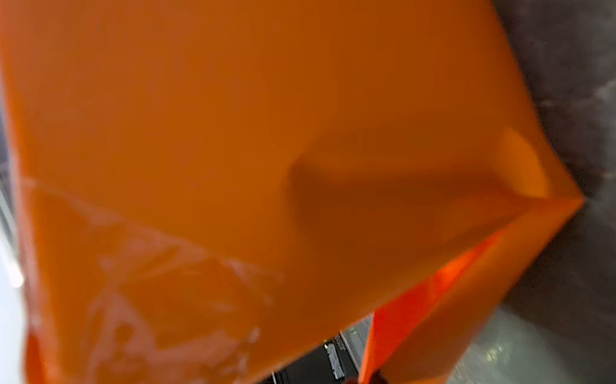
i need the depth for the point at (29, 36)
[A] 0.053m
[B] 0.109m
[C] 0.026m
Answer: [A]
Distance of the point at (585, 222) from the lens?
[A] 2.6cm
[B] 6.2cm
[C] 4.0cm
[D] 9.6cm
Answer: [B]
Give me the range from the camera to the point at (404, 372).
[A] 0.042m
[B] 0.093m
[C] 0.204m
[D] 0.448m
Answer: [B]
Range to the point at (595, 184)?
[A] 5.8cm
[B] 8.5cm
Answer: [A]
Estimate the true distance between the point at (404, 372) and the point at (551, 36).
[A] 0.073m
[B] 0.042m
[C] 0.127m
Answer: [A]
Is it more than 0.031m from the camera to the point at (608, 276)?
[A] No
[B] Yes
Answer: [B]
